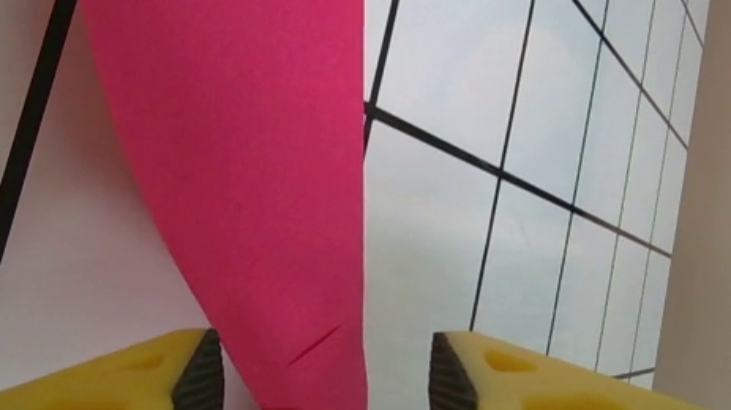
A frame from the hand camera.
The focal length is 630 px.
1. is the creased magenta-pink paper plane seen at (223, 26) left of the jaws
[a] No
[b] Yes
b
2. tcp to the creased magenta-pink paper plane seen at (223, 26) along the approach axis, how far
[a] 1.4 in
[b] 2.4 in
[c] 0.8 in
b
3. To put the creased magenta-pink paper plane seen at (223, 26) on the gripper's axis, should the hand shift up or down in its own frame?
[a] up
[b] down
a
